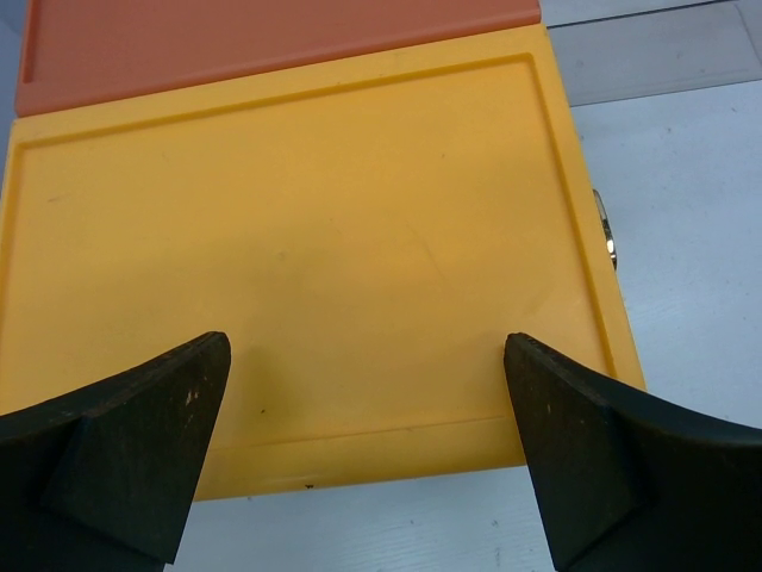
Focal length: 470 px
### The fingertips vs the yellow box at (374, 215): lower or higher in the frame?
lower

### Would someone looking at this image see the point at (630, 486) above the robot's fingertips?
no

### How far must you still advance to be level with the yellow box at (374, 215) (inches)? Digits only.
2.0

